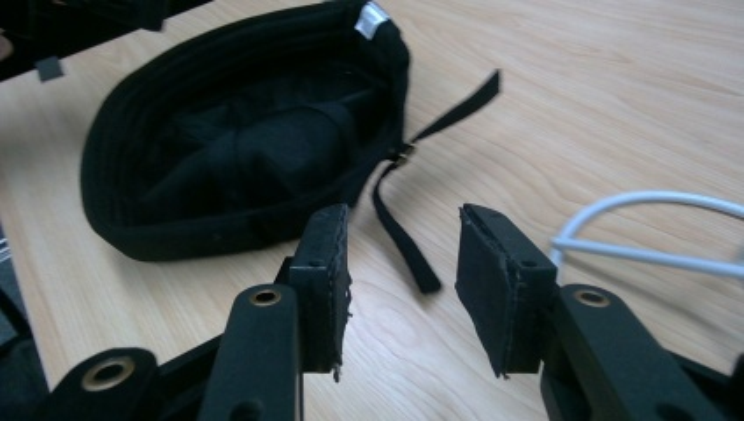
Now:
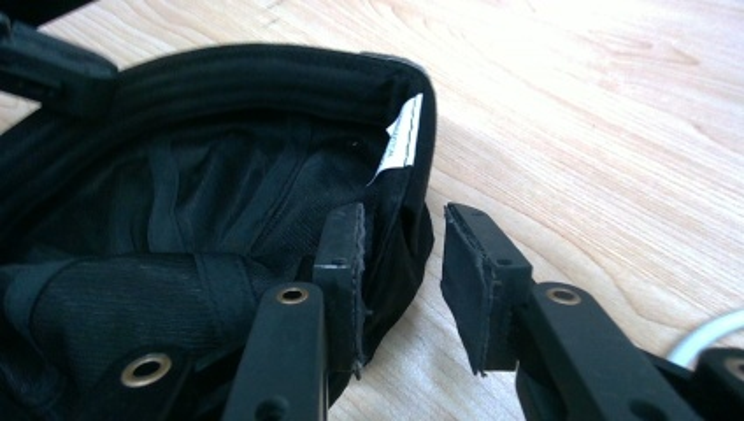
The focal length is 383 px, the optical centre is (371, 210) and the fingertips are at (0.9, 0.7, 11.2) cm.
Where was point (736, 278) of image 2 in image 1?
[627, 179]
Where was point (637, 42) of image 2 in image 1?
[590, 48]
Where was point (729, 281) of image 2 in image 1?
[622, 181]
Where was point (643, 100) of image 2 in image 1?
[587, 83]
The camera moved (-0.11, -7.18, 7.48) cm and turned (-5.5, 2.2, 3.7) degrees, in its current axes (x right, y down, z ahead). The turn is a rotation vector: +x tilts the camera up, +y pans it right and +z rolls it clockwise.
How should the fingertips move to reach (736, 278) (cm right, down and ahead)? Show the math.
In image 1: (627, 179)
Lens distortion: small
With the camera's turn undone = (627, 179) rotated by (5.5, -2.2, -3.7) degrees = (606, 127)
Disparity in y = 127 - 278 = -151 px
Pixels from centre = 127 - 210 = -83 px
Depth = (focal length * move down - pixels from centre * move ahead) / disparity = (383 * (-7.18) - (-83) * 7.48) / (-151) = (-2749.94 - (-620.84)) / (-151) = -2129.1 / (-151) = 14.1 cm
Right of the camera ≈ 13.6 cm
Down from the camera ≈ 2.5 cm
Offset = (right, down, depth) - fingertips = (13.6, 2.5, 14.1) - (0.9, 0.7, 11.2) = (12.7, 1.8, 2.9) cm
If I closed now, would that point be between the fingertips? no
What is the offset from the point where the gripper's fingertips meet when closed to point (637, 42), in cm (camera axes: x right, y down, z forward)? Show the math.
In image 1: (590, 48)
Lens distortion: small
With the camera's turn undone = (590, 48) rotated by (5.5, -2.2, -3.7) degrees = (569, -7)
Disparity in x = 569 - 637 = -68 px
Pixels from centre = 569 - 371 = 198 px
Depth = (focal length * move right - pixels from centre * move ahead) / disparity = (383 * (-0.11) - 198 * 7.48) / (-68) = (-42.13 - 1481.04) / (-68) = -1523.17 / (-68) = 22.4 cm
Right of the camera ≈ 15.8 cm
Down from the camera ≈ -9.9 cm
Offset = (right, down, depth) - fingertips = (15.8, -9.9, 22.4) - (0.9, 0.7, 11.2) = (14.9, -10.6, 11.2) cm
If I closed now, would that point be between the fingertips? no
